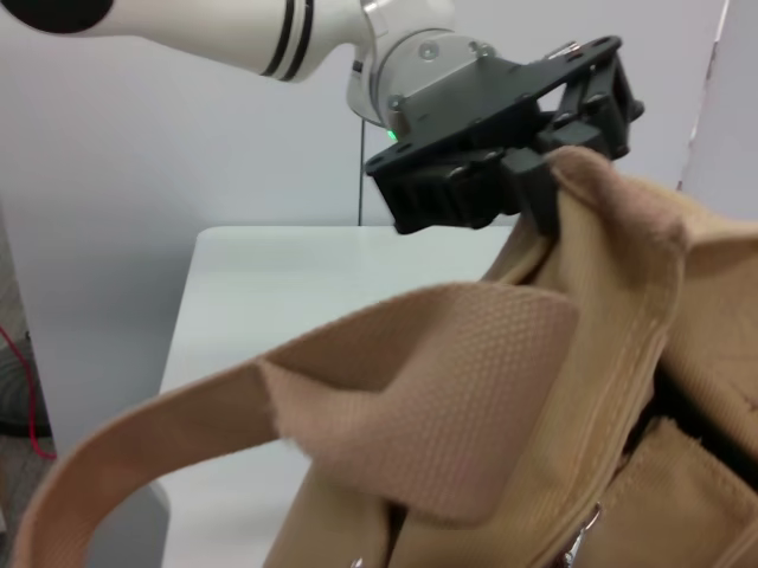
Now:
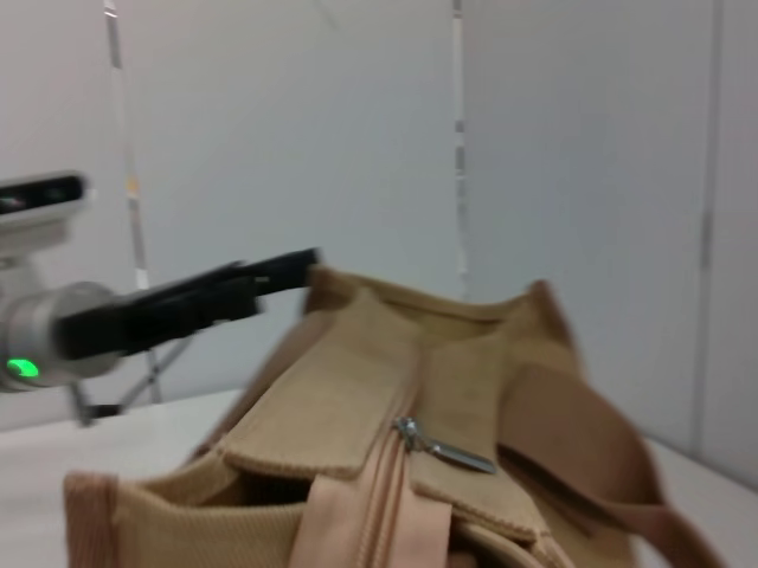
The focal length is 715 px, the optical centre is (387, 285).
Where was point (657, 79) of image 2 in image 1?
out of view
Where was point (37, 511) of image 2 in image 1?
[264, 317]
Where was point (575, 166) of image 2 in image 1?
out of view
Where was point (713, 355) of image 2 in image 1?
out of view
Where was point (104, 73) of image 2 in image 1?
out of view
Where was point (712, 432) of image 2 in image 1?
out of view
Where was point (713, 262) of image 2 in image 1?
out of view
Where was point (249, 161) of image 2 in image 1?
out of view
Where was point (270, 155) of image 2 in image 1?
out of view
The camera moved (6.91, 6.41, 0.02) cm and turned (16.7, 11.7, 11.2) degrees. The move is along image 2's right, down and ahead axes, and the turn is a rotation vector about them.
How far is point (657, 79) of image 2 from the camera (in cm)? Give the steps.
Match in image 1: out of view, so can't triangulate
Depth ≈ 63.5 cm
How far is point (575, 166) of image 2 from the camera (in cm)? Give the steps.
Match in image 1: out of view, so can't triangulate
Depth ≈ 74.8 cm
